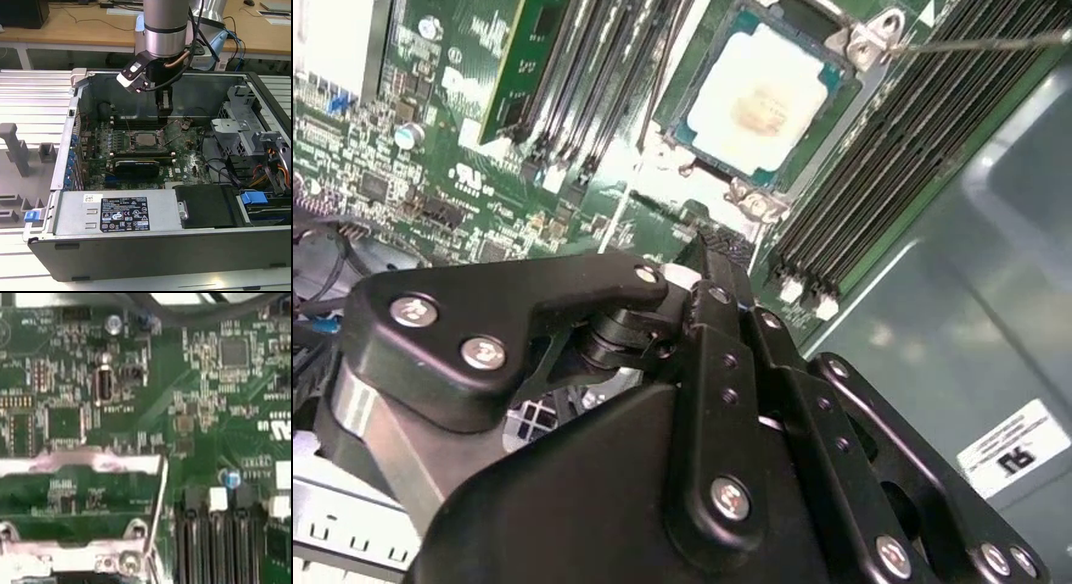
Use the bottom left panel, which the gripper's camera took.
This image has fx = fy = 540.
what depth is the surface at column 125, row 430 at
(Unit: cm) 23.1
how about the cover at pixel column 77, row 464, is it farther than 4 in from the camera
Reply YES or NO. YES
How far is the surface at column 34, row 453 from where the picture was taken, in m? 0.223
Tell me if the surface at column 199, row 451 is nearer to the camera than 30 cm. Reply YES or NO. YES
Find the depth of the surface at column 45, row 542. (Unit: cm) 21.2
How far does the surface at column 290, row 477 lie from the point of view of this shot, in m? 0.244
